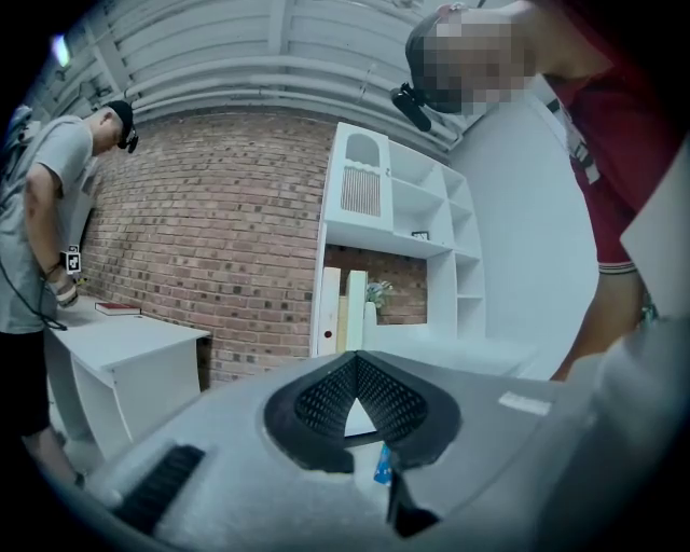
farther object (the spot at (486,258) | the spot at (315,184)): the spot at (486,258)
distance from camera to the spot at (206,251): 73.5 cm
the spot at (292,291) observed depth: 84.3 cm
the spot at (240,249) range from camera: 79.5 cm
